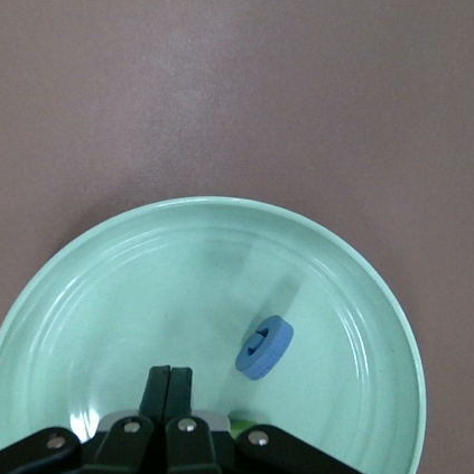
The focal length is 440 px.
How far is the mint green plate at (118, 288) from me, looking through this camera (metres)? approximately 0.206m
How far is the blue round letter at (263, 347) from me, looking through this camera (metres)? approximately 0.194m
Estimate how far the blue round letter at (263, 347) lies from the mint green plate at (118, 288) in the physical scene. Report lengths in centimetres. approximately 7.3cm
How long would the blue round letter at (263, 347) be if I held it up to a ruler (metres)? approximately 0.031m
